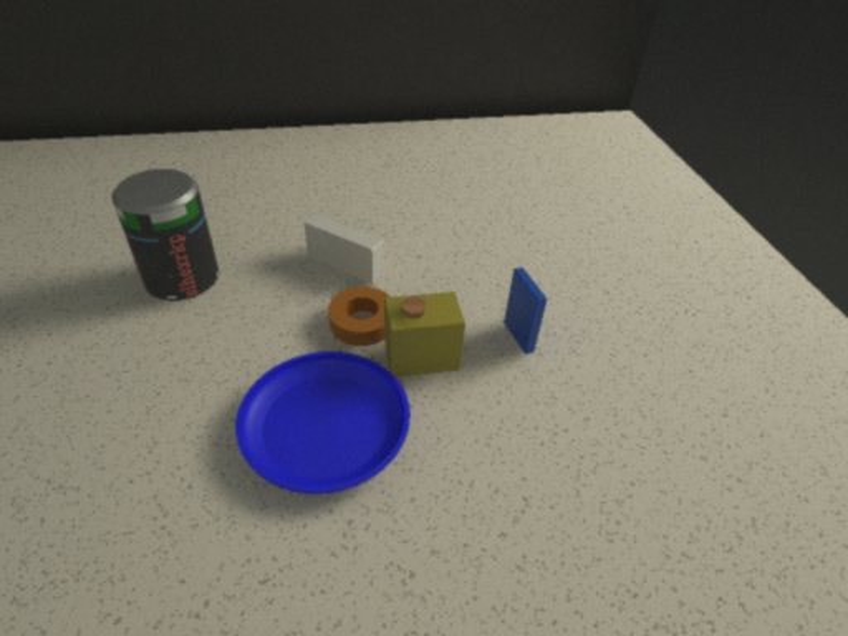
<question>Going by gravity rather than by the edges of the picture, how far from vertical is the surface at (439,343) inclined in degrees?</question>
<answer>0</answer>
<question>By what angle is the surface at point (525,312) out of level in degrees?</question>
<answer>90</answer>
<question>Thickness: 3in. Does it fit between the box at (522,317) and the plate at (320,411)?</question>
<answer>yes</answer>
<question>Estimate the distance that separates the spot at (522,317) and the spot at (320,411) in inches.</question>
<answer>8</answer>
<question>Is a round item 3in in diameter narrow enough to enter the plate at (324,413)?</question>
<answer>yes</answer>
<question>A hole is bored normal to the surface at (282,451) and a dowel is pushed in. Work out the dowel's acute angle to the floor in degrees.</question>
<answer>90</answer>
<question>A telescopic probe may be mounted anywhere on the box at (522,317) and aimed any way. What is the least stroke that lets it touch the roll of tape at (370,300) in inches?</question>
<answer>4</answer>
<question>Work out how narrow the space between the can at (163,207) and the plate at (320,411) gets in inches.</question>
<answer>6</answer>
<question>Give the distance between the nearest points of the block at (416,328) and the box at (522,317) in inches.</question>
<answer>2</answer>
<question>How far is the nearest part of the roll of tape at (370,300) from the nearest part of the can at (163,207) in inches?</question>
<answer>5</answer>
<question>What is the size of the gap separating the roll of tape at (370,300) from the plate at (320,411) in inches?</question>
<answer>1</answer>
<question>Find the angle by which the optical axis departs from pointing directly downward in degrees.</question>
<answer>47</answer>
